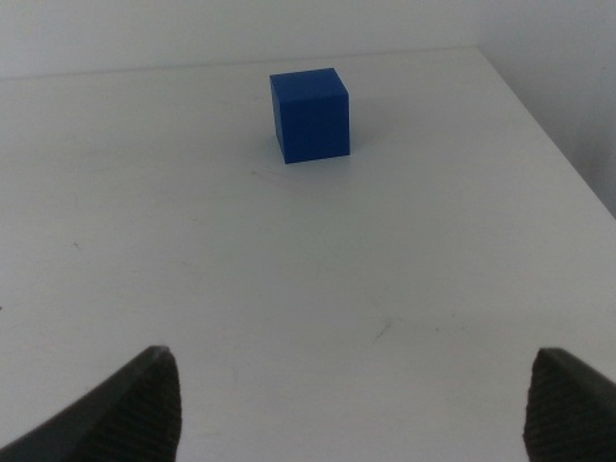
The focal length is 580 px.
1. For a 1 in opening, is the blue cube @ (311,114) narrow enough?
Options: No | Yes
No
